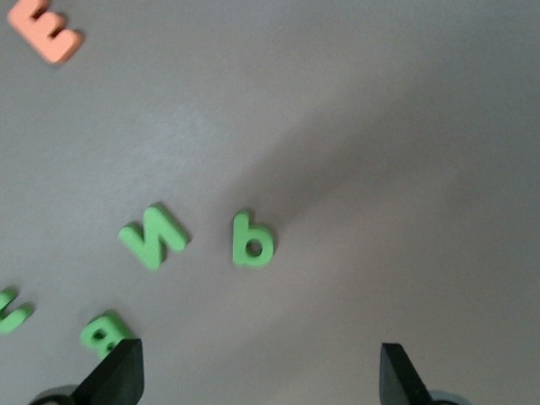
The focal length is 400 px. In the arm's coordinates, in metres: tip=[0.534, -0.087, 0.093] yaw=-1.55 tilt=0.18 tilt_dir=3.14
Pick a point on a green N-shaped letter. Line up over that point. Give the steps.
Green N-shaped letter: pixel (160, 233)
Where the gripper would land: (271, 269)
Gap right in the image ~ -0.064 m
Gap up in the image ~ 0.027 m
Image right, in the arm's axes = (cos(yaw), sin(yaw)) = (cos(-1.55), sin(-1.55)) = (0.021, -1.000)
Image up, in the arm's axes = (-sin(yaw), cos(yaw)) = (1.000, 0.021)
Move = gap right * image right + gap up * image up = -0.064 * (0.021, -1.000) + 0.027 * (1.000, 0.021) = (0.026, 0.065) m
Goal = tip + move = (0.534, -0.087) + (0.026, 0.065) = (0.560, -0.022) m
Distance to move = sqrt(0.026**2 + 0.065**2) = 0.070 m
Already lined up (within 0.02 m)? 0.070 >= 0.02, so no
